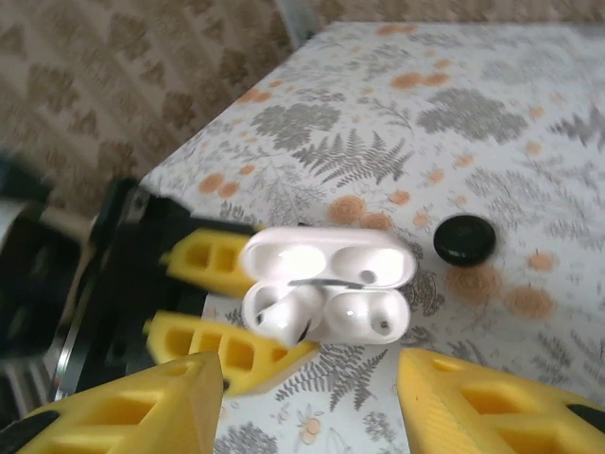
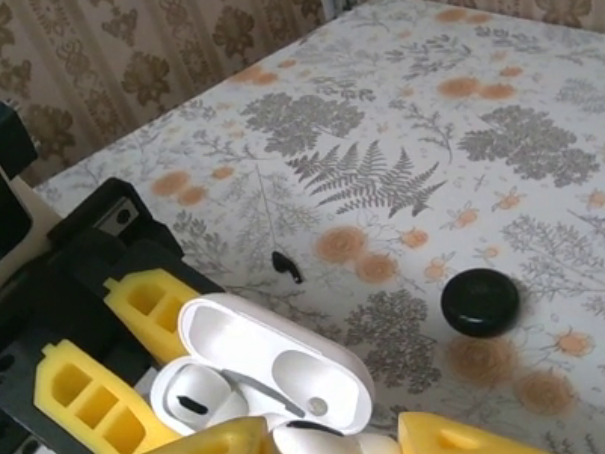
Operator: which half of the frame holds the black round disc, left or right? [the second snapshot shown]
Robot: Right
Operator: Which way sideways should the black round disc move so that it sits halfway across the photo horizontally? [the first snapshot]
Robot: Left
